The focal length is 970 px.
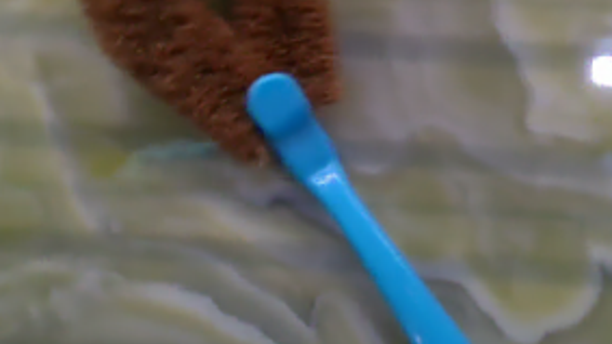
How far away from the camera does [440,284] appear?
1.198ft

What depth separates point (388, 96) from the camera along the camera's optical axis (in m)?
0.363

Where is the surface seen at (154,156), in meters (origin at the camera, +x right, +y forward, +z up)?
(-0.056, 0.364, 0.006)

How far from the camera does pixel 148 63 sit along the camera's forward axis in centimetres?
32.0

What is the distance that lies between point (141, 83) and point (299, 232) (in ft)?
0.272

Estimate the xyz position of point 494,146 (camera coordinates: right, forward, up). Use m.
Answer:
(0.070, 0.363, 0.010)

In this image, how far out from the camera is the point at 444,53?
1.187 ft

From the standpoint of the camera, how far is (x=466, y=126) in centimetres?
36.3

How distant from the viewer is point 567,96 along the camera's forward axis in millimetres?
362

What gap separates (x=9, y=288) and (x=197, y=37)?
122mm

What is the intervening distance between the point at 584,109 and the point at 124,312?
0.187 meters

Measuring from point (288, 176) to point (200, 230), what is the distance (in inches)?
1.51

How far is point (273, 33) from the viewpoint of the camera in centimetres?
32.6

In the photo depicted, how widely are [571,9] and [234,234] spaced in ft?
0.498

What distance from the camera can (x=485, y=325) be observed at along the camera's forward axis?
36.6cm

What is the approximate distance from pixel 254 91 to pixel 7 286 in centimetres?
12.2

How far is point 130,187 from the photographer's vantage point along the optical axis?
0.364 m

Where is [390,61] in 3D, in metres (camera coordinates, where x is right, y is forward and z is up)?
(0.032, 0.362, 0.041)
